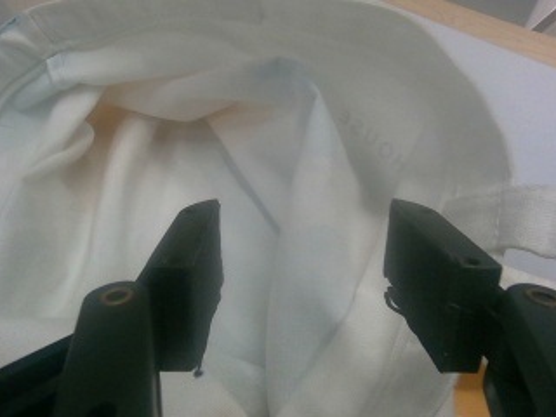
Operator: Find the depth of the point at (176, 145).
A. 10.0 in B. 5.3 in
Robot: A. 10.0 in
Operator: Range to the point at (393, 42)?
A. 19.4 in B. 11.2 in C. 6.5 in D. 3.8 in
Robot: C. 6.5 in
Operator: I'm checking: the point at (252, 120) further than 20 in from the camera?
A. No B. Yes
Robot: A. No
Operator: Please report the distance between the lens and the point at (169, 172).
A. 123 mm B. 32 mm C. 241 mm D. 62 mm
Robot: C. 241 mm
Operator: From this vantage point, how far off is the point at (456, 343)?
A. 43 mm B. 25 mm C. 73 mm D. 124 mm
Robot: C. 73 mm
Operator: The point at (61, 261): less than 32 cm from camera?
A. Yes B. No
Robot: A. Yes
